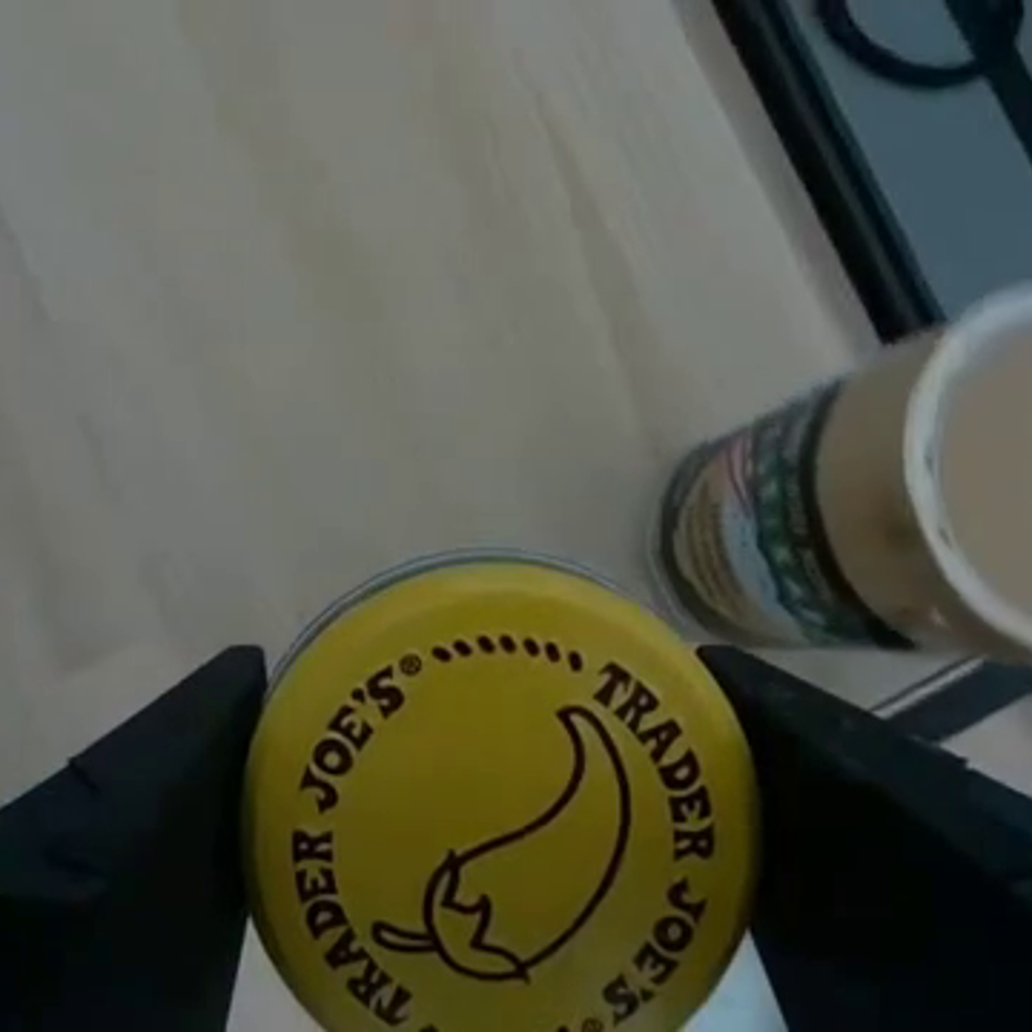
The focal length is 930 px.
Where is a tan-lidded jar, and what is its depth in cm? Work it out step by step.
Pixel: (993, 491)
Endpoints: (953, 322), (953, 655)
Size in the image = 655 - 322 = 333 px
Real size: about 5.2 cm
Depth = focal length * real size / size in the image = 930 * 5.2 / 333 = 14.5 cm
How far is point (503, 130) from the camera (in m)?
0.261
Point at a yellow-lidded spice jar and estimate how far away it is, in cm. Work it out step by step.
Pixel: (494, 795)
Endpoints: (247, 794), (755, 794)
Size in the image = 755 - 247 = 508 px
Real size: about 4.4 cm
Depth = focal length * real size / size in the image = 930 * 4.4 / 508 = 8.1 cm
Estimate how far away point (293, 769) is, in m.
0.079
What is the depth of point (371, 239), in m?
0.251
